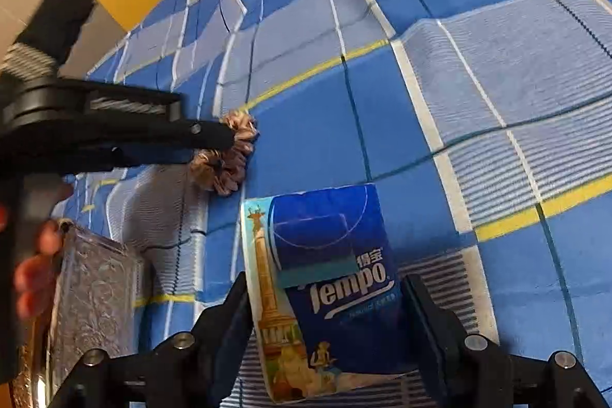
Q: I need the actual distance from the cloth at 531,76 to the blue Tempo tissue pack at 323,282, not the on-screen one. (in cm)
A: 16.0 cm
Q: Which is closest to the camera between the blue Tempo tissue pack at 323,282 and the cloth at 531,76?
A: the blue Tempo tissue pack
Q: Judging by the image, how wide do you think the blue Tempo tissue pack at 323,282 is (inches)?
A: 1.9 in
